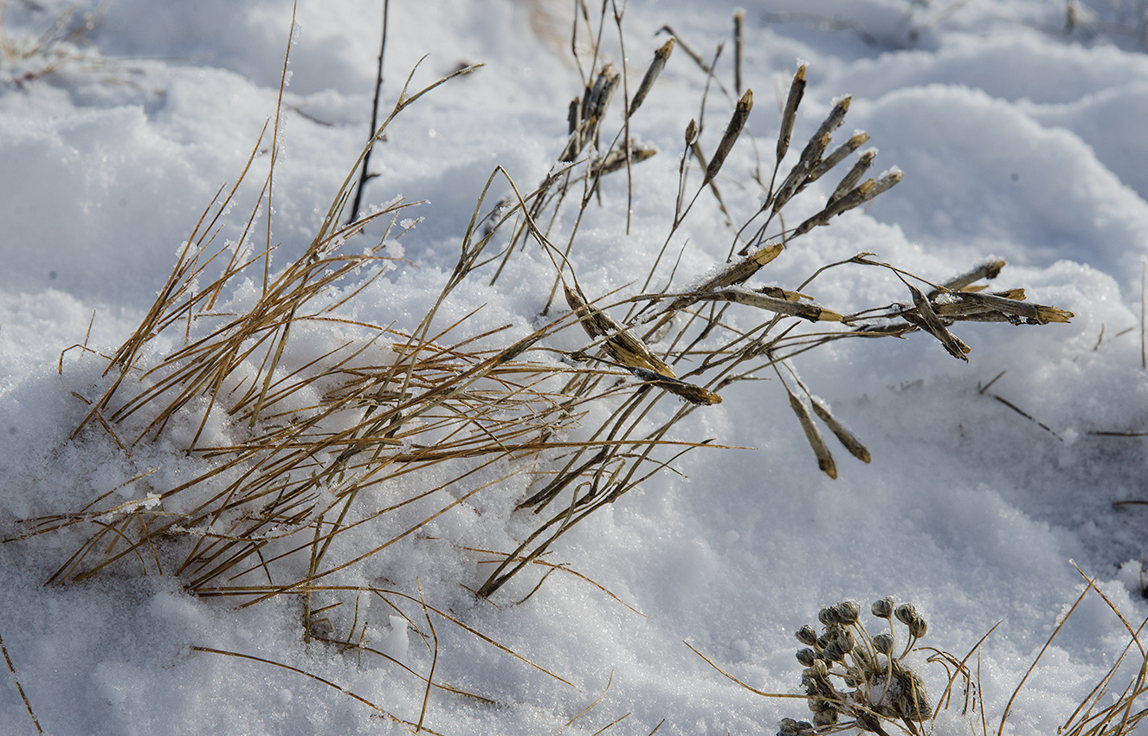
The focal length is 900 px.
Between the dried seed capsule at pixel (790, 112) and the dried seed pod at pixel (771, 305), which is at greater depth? My answer is the dried seed capsule.
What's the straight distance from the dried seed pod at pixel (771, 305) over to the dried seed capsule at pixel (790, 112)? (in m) The distance is about 0.060 metres.
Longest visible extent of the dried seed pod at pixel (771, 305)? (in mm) That's around 27 millimetres.
